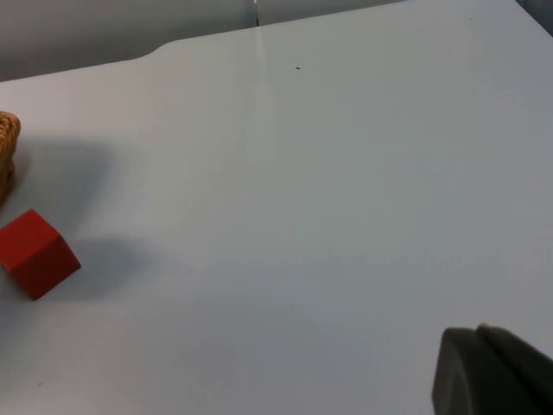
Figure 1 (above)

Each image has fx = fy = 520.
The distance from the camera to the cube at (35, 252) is 44.6 cm.
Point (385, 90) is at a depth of 62.7 cm.
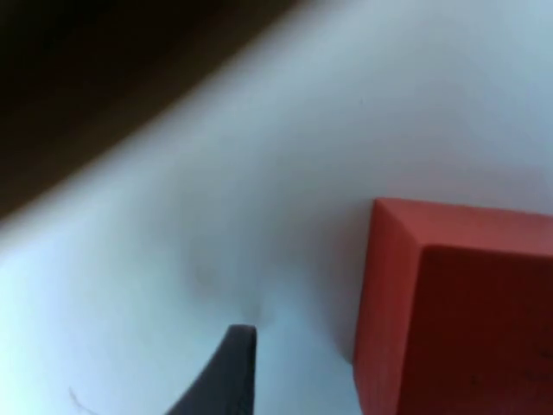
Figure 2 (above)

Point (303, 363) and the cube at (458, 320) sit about 6.5 cm from each other.
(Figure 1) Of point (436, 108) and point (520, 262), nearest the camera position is point (520, 262).
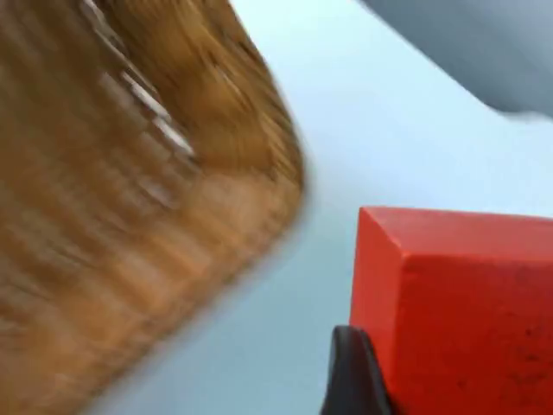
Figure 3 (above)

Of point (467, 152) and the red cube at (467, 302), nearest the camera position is the red cube at (467, 302).
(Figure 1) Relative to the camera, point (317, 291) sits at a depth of 45.5 cm.
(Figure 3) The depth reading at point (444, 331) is 8.8 cm.
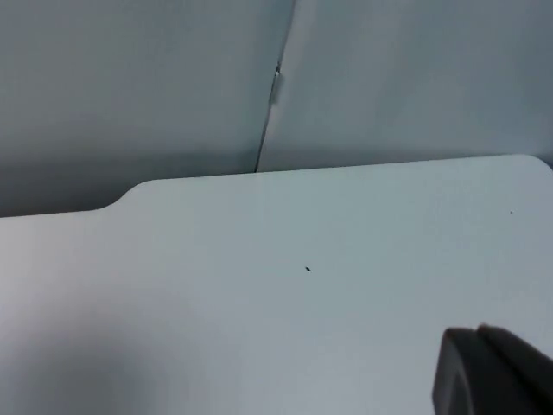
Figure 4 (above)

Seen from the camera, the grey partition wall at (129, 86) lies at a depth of 45.7 cm.
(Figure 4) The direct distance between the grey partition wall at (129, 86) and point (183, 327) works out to 22.4 cm.
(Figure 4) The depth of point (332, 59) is 45.6 cm.
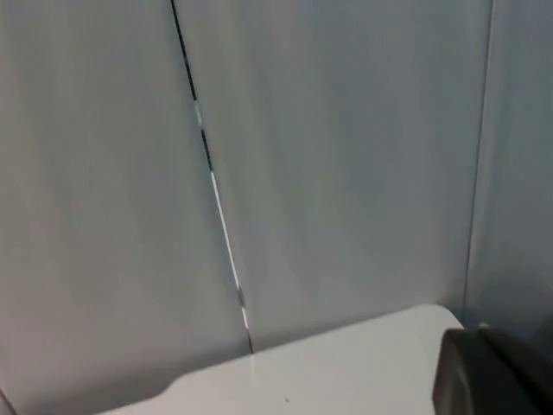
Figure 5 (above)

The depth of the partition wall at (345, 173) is 77.7 cm.
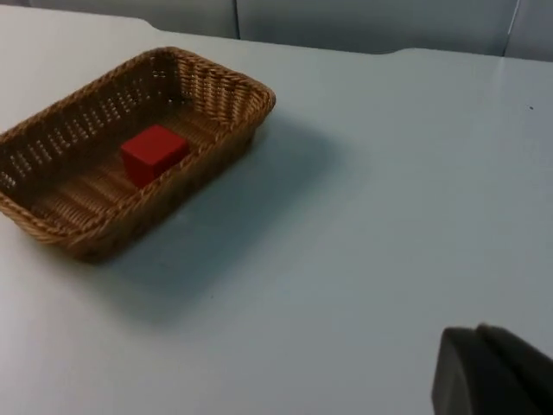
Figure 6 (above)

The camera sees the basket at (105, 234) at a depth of 47.0 cm.
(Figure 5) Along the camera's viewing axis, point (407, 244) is 87.1 cm out.
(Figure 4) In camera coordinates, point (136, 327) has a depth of 49.5 cm.
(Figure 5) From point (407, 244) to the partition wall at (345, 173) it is 18.3 cm.
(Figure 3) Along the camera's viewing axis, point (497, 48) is 42.3 cm out.
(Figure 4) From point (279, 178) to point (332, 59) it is 16.0 cm.
